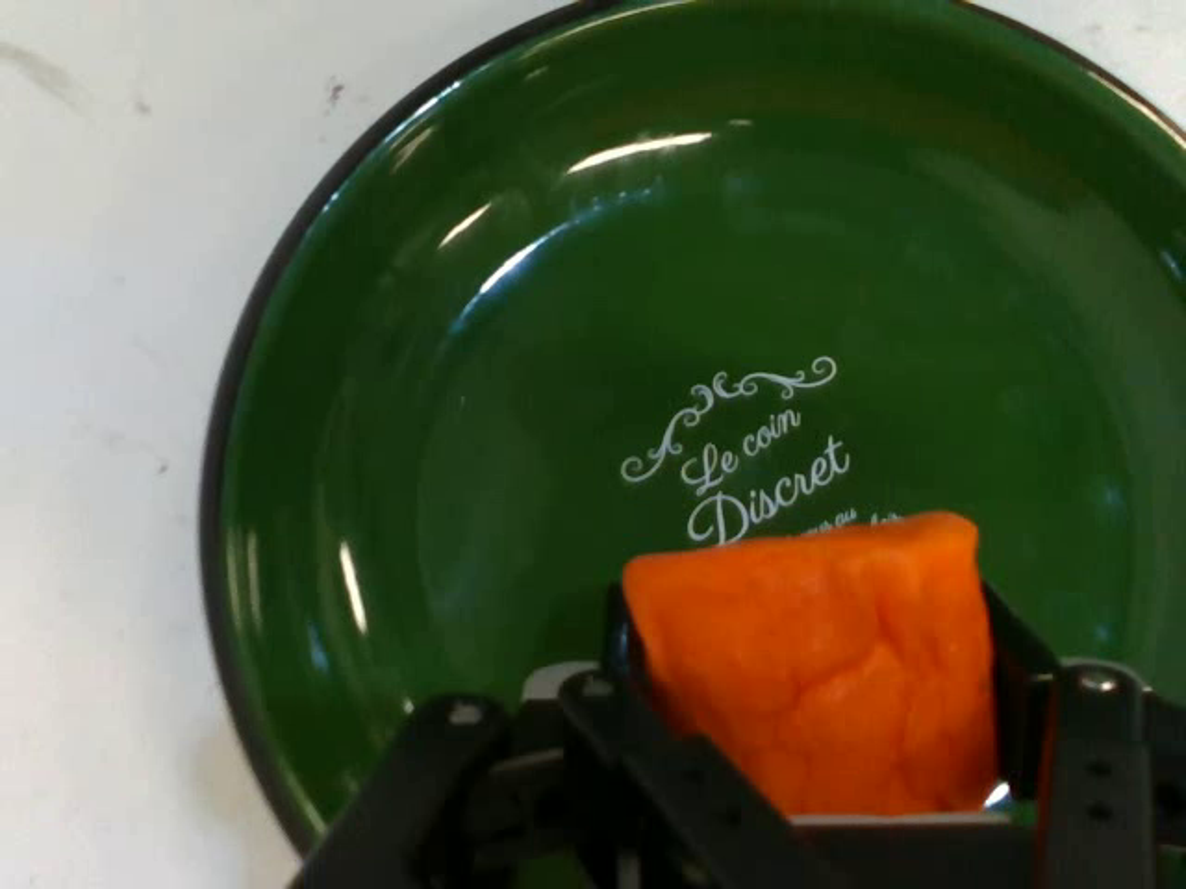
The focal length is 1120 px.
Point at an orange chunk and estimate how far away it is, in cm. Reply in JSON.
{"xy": [816, 658], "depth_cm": 15.4}
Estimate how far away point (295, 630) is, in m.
0.226
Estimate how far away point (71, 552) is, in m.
0.250
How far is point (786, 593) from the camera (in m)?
0.158
